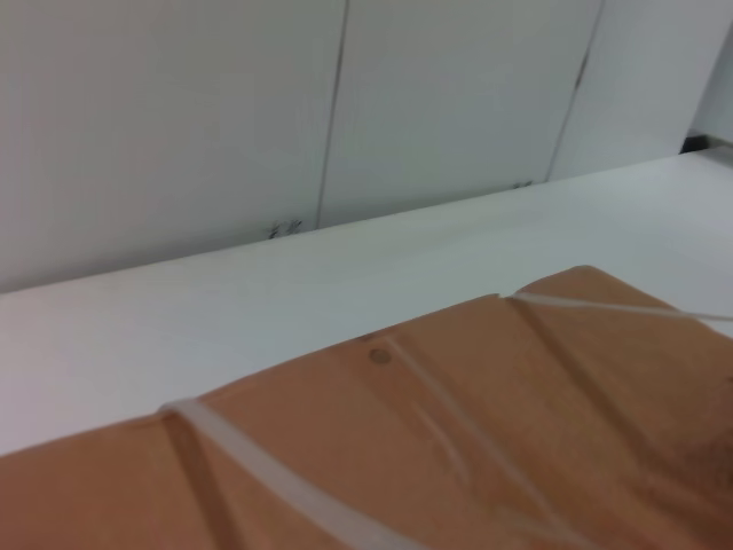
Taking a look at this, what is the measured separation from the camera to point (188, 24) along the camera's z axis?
48.5 cm

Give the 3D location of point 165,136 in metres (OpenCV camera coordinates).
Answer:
(-0.142, -0.104, 0.516)

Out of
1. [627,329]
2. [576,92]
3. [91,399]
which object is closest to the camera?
[91,399]

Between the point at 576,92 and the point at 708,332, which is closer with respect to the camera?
the point at 708,332

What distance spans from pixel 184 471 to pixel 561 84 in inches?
23.35

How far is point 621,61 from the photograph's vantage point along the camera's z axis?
805 millimetres

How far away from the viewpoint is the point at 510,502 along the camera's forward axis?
0.382 metres

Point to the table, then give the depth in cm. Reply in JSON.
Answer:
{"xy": [230, 311], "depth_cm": 50.8}

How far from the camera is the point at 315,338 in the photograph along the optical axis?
1.621 feet

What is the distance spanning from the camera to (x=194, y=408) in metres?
0.409

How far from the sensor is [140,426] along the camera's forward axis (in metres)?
0.390

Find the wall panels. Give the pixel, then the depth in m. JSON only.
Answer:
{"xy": [173, 115], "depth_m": 0.511}

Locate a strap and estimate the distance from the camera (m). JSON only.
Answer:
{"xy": [276, 474], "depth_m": 0.373}

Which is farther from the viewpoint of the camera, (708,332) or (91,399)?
(708,332)

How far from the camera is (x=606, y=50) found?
77.9cm

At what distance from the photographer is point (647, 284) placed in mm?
638

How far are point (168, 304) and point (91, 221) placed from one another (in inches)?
3.30

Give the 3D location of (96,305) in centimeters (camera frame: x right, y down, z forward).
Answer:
(-18.4, 1.9, 49.3)

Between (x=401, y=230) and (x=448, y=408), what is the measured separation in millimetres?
257

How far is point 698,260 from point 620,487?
1.228ft
